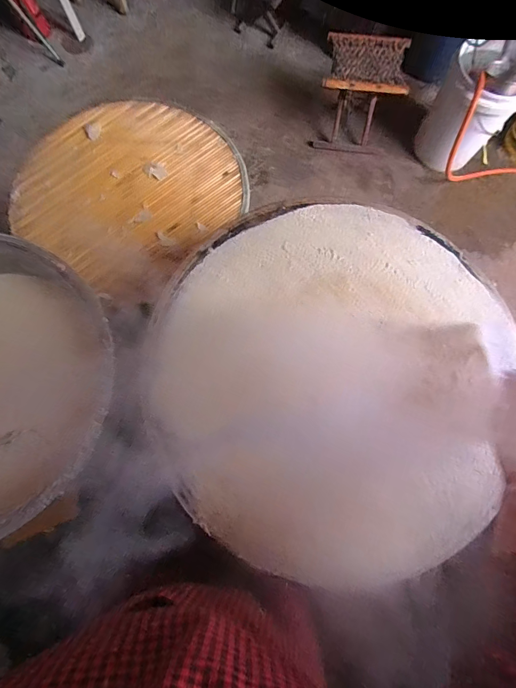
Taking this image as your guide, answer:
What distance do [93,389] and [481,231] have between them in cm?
160.9

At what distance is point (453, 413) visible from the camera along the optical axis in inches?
18.98

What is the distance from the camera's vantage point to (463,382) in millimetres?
487

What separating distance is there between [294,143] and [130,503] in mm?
1612

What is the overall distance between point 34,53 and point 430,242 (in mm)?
1966

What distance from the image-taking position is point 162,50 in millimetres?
1576

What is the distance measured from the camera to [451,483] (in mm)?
469

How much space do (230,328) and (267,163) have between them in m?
1.229

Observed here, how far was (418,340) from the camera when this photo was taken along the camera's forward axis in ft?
1.667

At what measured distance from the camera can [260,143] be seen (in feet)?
4.813

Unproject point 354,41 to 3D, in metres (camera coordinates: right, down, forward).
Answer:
(0.372, -1.171, 1.205)

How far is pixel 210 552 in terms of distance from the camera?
0.454m

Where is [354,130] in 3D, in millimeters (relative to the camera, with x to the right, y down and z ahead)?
(451, -1001, 1459)

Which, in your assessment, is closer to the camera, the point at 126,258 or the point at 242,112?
the point at 126,258

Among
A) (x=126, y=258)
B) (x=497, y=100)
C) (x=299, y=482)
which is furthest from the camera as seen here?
(x=497, y=100)

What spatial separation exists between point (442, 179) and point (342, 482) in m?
1.575

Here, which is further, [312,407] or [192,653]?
[312,407]

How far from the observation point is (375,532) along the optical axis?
450mm

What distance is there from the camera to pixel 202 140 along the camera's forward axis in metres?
0.830

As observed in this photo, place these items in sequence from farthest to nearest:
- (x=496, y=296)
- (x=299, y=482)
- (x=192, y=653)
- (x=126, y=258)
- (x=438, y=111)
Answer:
(x=438, y=111), (x=126, y=258), (x=496, y=296), (x=299, y=482), (x=192, y=653)

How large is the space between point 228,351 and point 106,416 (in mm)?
232

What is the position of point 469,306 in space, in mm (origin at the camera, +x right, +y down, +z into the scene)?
(362, -63, 532)
